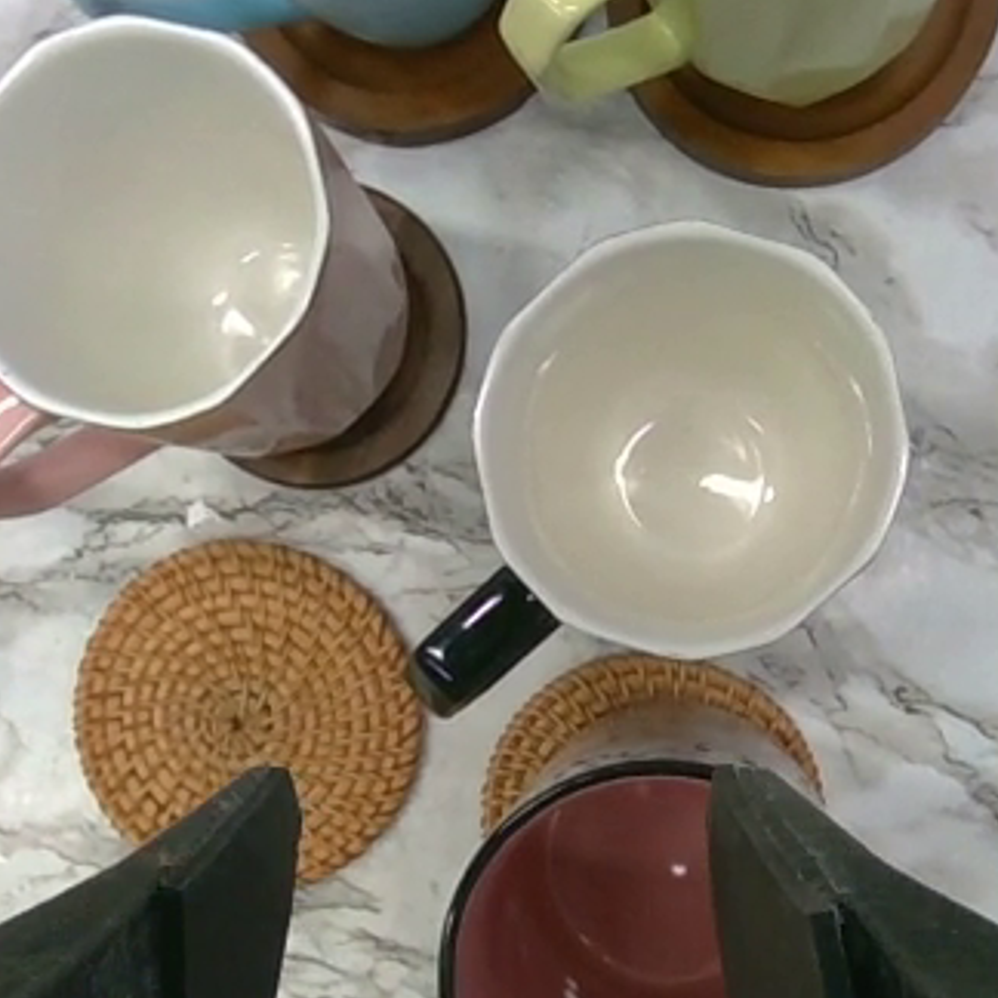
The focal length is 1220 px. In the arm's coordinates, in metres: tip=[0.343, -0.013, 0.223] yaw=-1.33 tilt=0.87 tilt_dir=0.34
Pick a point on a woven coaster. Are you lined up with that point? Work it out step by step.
Woven coaster: pixel (629, 685)
Going straight down, the gripper lands at: (605, 689)
Gap right in the picture ≈ 0.008 m
Gap up in the picture ≈ 0.001 m
Picture right, in the arm's axes = (cos(yaw), sin(yaw)) = (cos(-1.33), sin(-1.33)) = (0.238, -0.971)
Picture up, in the arm's axes = (-sin(yaw), cos(yaw)) = (0.971, 0.238)
Move = gap right × picture right + gap up × picture up = 0.008 × (0.238, -0.971) + 0.001 × (0.971, 0.238) = (0.003, -0.008) m
New position = tip + move = (0.343, -0.013) + (0.003, -0.008) = (0.346, -0.021) m
Length of the move = √(0.003² + (-0.008)²) = 0.009 m
Lined up (within 0.02 m)? 0.009 < 0.02, so yes
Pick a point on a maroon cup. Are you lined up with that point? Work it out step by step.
Maroon cup: pixel (614, 984)
Going straight down, the gripper lands at: (605, 689)
Gap right in the picture ≈ 0.003 m
Gap up in the picture ≈ -0.082 m
Picture right, in the arm's axes = (cos(yaw), sin(yaw)) = (cos(-1.33), sin(-1.33)) = (0.238, -0.971)
Picture up, in the arm's axes = (-sin(yaw), cos(yaw)) = (0.971, 0.238)
Move = gap right × picture right + gap up × picture up = 0.003 × (0.238, -0.971) + (-0.082) × (0.971, 0.238) = (-0.079, -0.022) m
New position = tip + move = (0.343, -0.013) + (-0.079, -0.022) = (0.264, -0.035) m
Length of the move = √((-0.079)² + (-0.022)²) = 0.082 m
Lined up (within 0.02 m)? 0.082 ≥ 0.02, so no
